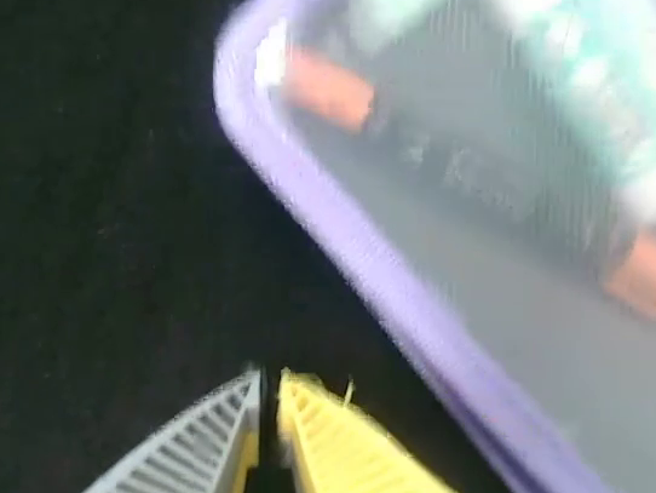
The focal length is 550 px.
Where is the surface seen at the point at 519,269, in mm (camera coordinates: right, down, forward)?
(50, 6, 148)

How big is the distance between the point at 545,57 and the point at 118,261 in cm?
13.1

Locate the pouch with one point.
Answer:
(333, 227)

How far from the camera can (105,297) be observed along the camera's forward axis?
5.58 inches

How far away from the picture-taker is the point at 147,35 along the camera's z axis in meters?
0.155

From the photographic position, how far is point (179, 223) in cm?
14.8

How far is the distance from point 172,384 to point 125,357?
0.014 m

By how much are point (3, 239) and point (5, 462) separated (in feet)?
0.185

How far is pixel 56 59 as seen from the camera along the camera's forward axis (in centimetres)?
15.0

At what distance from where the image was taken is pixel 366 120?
153 millimetres

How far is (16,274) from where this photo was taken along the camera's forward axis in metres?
0.139

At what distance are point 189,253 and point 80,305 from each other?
0.031 meters

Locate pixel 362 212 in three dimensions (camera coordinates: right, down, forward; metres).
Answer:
(0.009, -0.009, 0.146)

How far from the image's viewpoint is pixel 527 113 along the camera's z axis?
15.7cm

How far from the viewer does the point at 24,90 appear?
0.485 ft
